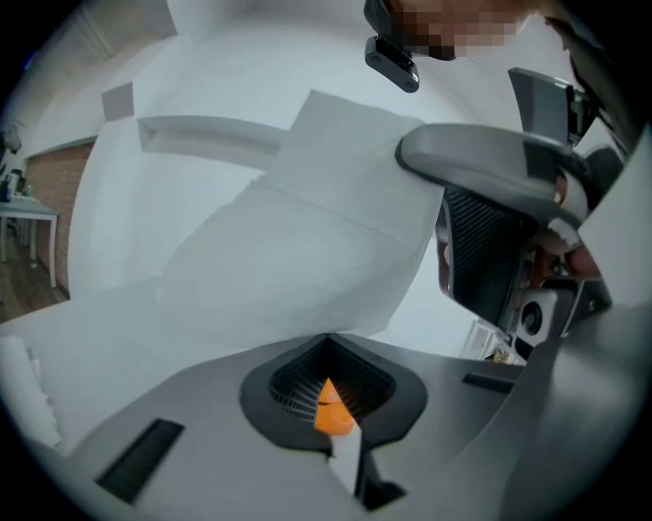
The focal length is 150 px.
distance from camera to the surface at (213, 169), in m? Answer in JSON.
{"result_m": 0.631}

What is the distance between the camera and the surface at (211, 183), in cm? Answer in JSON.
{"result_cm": 63.9}

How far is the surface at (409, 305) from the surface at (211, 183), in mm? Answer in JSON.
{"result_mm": 1440}

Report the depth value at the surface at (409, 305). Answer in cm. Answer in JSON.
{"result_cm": 100.4}

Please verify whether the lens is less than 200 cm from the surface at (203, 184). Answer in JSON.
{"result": true}

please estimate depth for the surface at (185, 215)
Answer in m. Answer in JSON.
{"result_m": 0.621}

